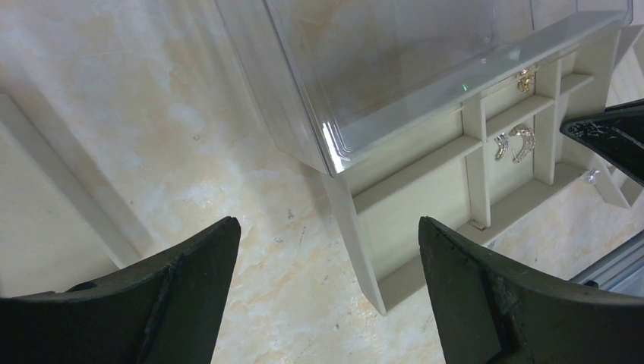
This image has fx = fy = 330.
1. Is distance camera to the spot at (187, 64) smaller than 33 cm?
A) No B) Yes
B)
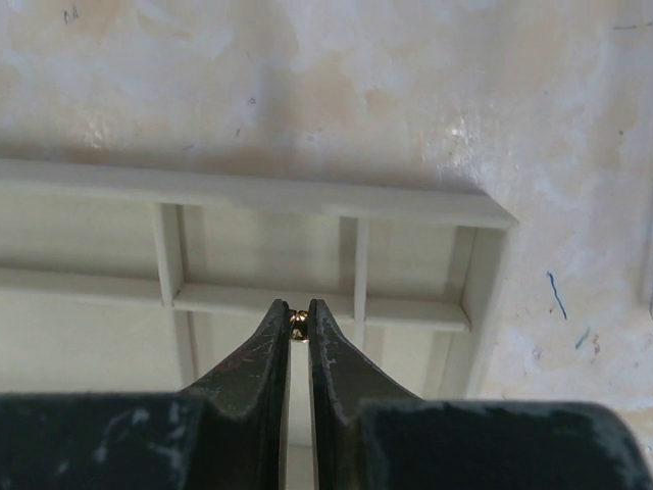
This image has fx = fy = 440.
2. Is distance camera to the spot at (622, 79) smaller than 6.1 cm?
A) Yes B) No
B)
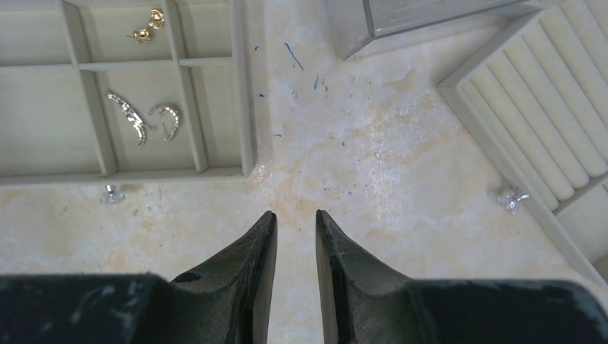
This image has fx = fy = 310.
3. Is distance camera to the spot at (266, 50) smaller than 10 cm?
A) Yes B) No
B)
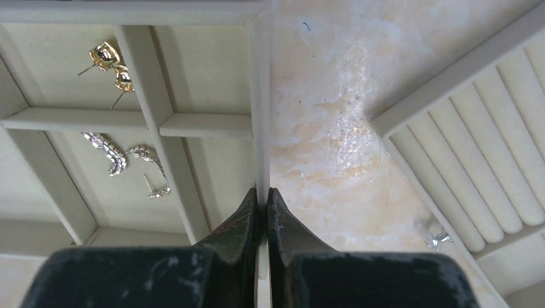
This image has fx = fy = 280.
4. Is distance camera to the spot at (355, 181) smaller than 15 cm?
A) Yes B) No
B)
